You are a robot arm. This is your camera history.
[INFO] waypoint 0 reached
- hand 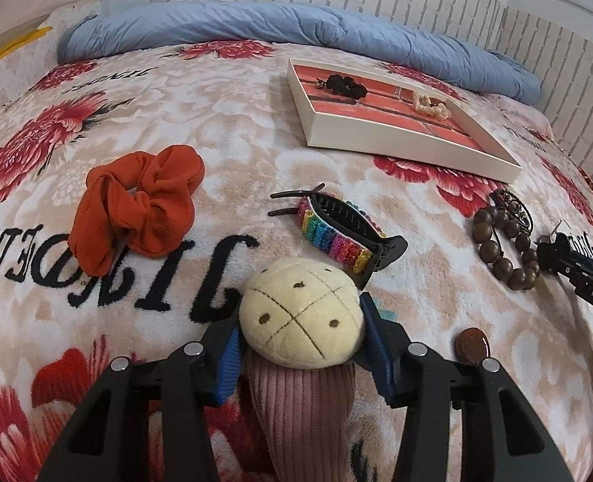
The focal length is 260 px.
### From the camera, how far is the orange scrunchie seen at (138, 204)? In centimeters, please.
I'd estimate 11.6 centimeters.

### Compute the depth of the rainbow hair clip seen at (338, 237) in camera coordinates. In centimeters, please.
Close to 14.6 centimeters.

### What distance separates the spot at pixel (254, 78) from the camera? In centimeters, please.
Its depth is about 34.1 centimeters.

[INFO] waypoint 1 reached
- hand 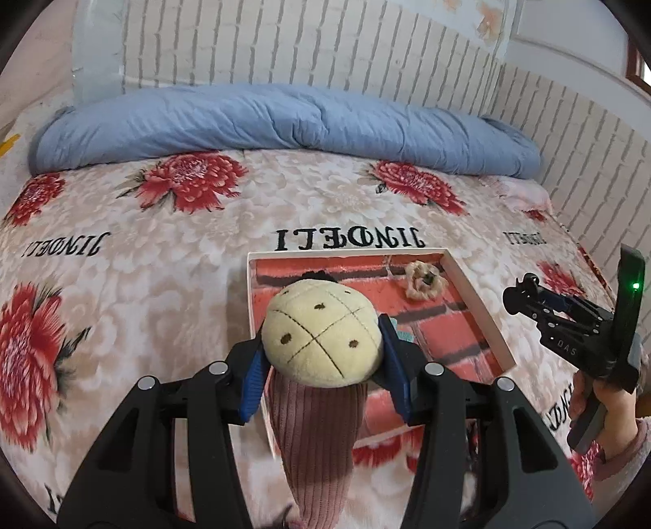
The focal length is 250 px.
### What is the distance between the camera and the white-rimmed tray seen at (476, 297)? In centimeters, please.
34.0 centimeters, roughly.

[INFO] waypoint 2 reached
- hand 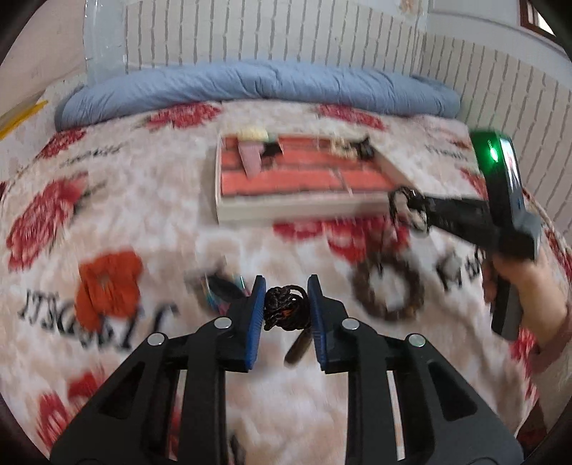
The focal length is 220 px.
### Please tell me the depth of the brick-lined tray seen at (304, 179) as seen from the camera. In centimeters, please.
The brick-lined tray seen at (304, 179) sits about 35.7 centimeters away.

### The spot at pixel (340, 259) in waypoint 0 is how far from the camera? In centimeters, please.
It's roughly 15.2 centimeters from the lens.

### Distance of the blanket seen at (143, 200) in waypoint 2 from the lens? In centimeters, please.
It's 28.0 centimeters away.

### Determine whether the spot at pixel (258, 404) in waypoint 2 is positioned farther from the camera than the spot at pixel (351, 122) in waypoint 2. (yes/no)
No.

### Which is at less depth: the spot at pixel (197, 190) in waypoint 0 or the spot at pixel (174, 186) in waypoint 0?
Should be the spot at pixel (174, 186) in waypoint 0.

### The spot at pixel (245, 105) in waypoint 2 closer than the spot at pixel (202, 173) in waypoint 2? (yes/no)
No.

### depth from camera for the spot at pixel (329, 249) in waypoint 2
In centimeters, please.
26.1 centimeters, roughly.

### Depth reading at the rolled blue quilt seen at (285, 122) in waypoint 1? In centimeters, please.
Close to 57.4 centimeters.

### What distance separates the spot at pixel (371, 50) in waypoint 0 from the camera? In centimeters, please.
The camera is 64.0 centimeters from the spot at pixel (371, 50) in waypoint 0.

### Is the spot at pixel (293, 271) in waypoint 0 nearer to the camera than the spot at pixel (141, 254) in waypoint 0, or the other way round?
It looks like the spot at pixel (293, 271) in waypoint 0 is nearer.

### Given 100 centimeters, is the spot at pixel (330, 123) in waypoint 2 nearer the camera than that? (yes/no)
Yes.

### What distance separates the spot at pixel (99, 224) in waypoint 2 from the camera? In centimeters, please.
It's roughly 23.6 centimeters from the lens.

